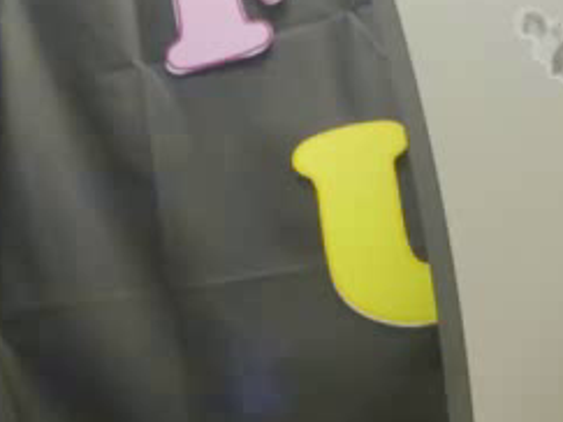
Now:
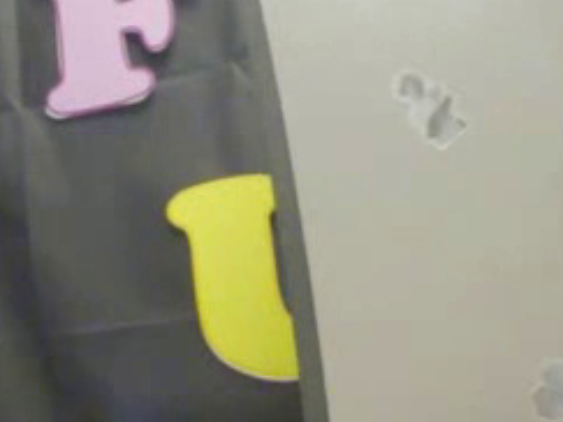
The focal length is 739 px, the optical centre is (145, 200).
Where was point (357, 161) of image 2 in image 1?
[487, 99]
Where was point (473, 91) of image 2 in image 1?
out of view
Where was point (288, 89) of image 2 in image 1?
[412, 33]
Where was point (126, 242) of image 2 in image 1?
[253, 192]
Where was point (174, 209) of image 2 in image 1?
[300, 158]
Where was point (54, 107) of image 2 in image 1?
[174, 63]
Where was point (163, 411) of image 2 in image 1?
[295, 359]
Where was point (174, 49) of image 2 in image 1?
[290, 1]
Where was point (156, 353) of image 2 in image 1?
[287, 302]
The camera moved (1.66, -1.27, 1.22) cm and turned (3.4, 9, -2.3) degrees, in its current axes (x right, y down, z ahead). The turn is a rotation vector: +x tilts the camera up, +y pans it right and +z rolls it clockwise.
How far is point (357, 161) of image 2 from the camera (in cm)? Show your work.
Same point in image 1: (487, 99)
Lens distortion: too large to triangulate
Depth by eye ≈ 50.4 cm
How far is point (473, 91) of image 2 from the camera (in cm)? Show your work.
Same point in image 1: out of view, so can't triangulate
Depth by eye ≈ 48.3 cm
